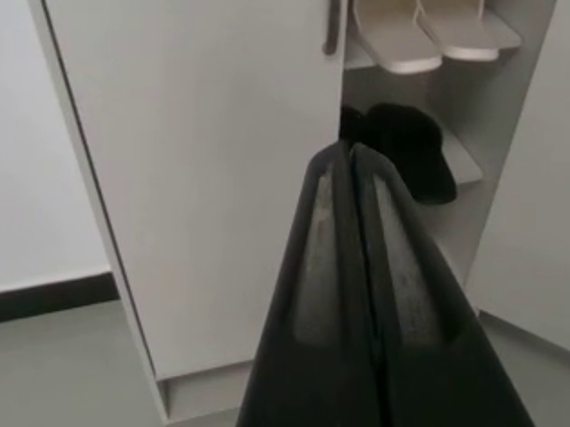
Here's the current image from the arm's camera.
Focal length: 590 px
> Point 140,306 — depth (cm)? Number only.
77.2
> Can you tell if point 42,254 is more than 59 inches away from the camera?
no
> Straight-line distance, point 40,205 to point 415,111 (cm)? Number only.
64.5
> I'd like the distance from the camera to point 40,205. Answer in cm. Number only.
100.6
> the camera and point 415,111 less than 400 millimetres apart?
no
